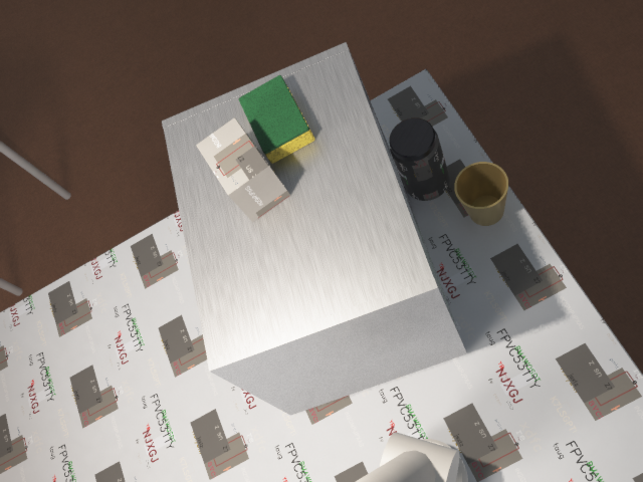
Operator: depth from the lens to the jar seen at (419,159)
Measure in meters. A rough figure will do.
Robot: 1.0
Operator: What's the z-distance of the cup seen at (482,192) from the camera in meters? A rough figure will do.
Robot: 1.1
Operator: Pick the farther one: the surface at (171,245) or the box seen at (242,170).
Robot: surface at (171,245)
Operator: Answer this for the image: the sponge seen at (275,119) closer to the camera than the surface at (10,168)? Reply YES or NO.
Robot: YES
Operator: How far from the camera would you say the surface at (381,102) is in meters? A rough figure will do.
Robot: 1.2
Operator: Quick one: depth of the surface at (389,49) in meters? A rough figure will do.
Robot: 2.4
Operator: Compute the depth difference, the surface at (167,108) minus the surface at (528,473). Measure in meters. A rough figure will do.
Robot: 1.7
